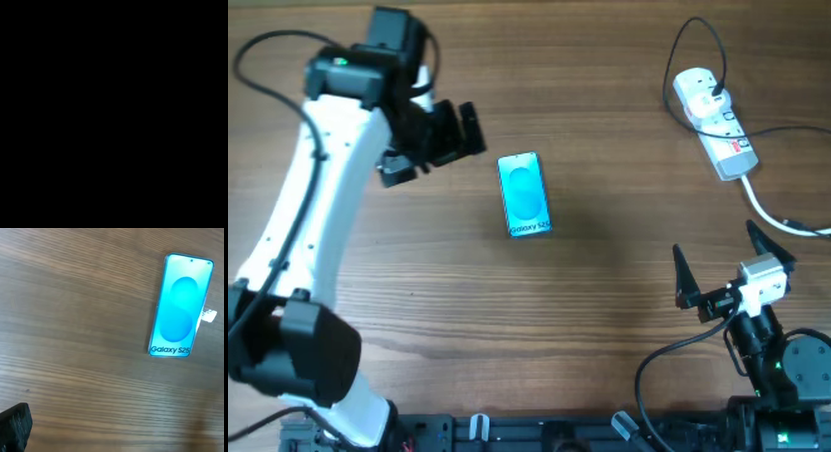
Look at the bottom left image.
**Is 0.6 m more than the distance from the fingertips to the tiny white scrap at pixel (208, 315)? Reply YES or NO.**
YES

